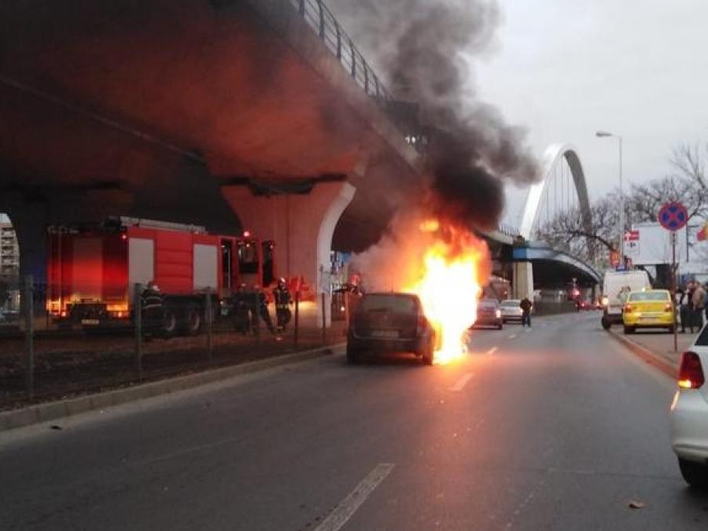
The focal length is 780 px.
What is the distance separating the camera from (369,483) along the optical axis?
5.64 meters

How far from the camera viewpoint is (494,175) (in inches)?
1169

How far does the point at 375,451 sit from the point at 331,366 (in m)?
7.97

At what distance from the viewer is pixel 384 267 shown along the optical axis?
40.4 meters

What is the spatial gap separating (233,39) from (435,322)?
7.28 meters

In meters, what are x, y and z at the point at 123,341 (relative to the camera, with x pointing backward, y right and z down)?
(-11.51, -3.31, 1.09)

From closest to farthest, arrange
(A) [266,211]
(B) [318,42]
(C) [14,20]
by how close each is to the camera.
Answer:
(C) [14,20] → (B) [318,42] → (A) [266,211]

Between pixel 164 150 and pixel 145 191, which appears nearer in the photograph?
pixel 164 150

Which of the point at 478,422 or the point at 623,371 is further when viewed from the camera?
the point at 623,371

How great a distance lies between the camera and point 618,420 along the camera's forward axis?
324 inches

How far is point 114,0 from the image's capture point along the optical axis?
46.9 feet

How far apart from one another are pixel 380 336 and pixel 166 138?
39.7 feet

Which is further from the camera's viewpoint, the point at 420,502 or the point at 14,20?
the point at 14,20

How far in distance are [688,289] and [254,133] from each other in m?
14.6

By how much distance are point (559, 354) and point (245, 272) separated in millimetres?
10769

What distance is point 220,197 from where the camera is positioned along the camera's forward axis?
3508 centimetres

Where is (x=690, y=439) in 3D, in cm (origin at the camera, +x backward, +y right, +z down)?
(-497, 218, 113)

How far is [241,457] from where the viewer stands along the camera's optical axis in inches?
261

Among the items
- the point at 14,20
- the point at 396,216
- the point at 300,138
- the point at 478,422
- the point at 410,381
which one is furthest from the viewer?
the point at 396,216

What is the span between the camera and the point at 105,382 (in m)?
10.5

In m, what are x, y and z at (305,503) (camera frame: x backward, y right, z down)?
(-5.14, -0.31, 1.55)

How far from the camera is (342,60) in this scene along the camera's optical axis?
840 inches

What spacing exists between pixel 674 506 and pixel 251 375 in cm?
904
